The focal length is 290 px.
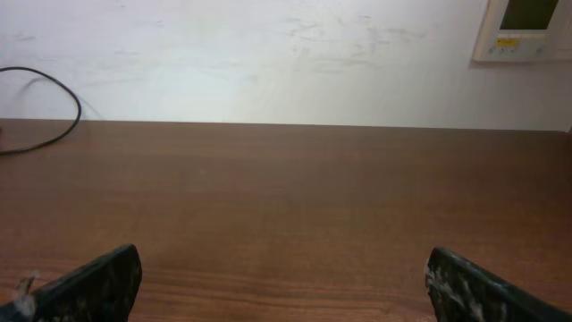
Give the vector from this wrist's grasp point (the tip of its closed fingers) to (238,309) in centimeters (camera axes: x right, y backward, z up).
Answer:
(-4.1, -16.7, -10.1)

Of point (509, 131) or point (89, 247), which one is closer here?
point (89, 247)

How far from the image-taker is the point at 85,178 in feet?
1.46

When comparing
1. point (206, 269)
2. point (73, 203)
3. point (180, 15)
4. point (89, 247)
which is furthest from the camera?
point (180, 15)

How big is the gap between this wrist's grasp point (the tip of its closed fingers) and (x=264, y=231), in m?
0.26

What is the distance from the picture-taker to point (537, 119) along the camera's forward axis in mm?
600

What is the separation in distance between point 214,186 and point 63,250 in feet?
0.62

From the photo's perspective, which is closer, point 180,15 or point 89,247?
point 89,247

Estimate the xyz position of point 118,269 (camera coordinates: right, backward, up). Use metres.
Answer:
(-0.047, -0.082, -0.031)

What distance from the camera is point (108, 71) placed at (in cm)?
59.3

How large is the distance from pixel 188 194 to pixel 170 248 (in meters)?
0.10

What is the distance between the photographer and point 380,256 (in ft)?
1.03

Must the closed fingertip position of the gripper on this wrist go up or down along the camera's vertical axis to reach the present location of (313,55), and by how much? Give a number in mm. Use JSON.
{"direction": "up", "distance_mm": 237}

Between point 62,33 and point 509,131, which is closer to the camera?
point 62,33

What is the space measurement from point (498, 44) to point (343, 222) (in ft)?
1.53

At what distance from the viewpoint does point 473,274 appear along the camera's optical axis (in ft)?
0.24

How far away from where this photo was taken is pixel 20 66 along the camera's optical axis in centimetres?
59.7

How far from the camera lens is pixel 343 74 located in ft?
1.88

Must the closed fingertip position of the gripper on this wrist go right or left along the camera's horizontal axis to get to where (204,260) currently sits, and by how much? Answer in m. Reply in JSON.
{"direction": "left", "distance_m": 0.084}

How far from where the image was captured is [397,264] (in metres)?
0.31

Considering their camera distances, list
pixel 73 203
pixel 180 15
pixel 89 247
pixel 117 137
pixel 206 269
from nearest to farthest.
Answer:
pixel 206 269
pixel 89 247
pixel 73 203
pixel 180 15
pixel 117 137

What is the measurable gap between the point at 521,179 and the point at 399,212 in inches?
9.16

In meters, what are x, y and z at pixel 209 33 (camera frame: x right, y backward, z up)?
(-0.140, -0.548, 0.239)

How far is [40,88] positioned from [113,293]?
0.74 metres

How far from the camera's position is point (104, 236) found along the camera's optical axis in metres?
0.34

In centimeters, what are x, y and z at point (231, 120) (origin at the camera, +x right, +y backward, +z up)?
(-11.5, -63.6, 8.6)

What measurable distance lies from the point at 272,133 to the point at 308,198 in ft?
0.73
